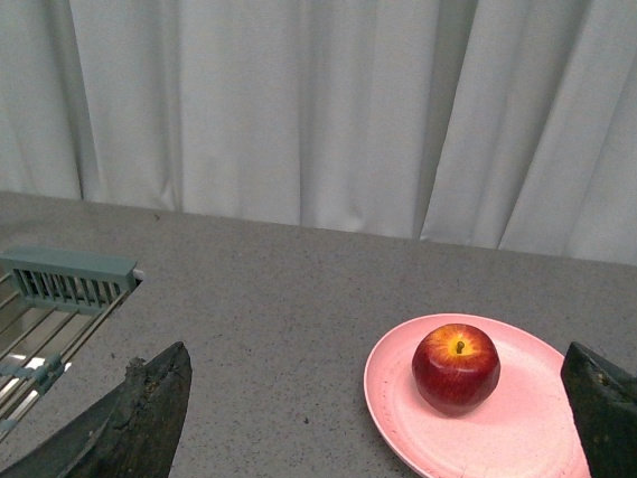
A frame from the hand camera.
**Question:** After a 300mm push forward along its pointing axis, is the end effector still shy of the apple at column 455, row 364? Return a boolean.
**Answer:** false

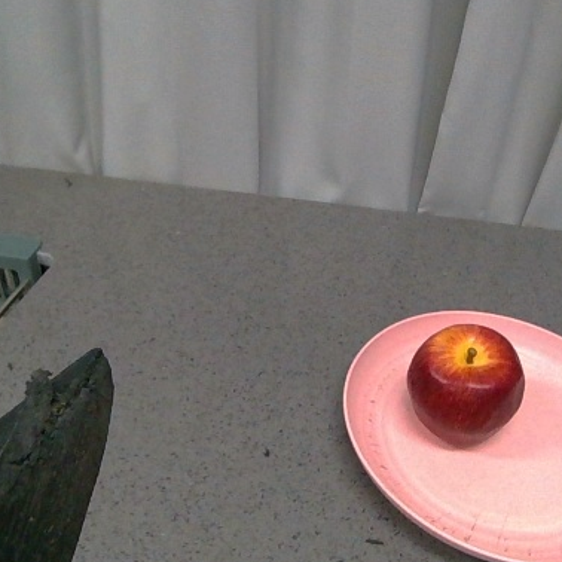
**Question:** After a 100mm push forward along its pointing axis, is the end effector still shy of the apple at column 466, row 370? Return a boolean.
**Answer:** true

